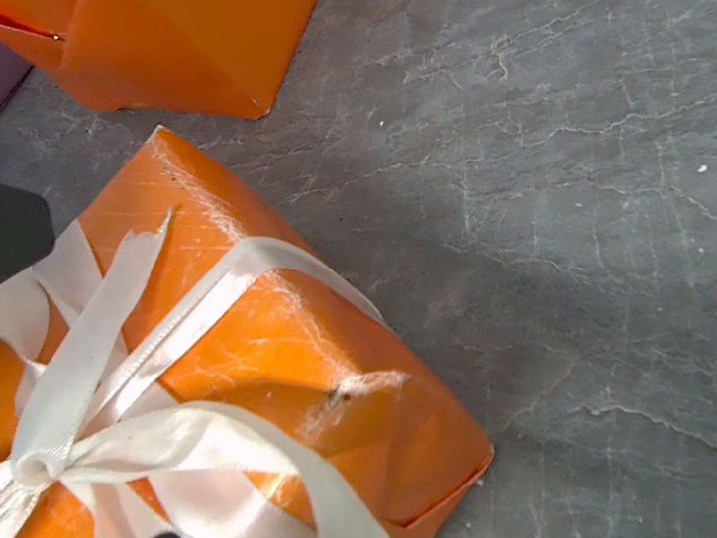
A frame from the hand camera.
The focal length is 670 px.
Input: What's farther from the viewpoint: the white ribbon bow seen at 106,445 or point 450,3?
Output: point 450,3
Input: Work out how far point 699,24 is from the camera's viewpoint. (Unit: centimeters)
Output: 22.9 centimeters
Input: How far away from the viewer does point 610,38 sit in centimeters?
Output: 24.7 centimeters
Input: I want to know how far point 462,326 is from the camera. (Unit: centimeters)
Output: 23.7 centimeters
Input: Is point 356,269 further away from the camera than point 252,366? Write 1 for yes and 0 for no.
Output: 1
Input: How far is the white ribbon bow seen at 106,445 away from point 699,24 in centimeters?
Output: 23.2 centimeters
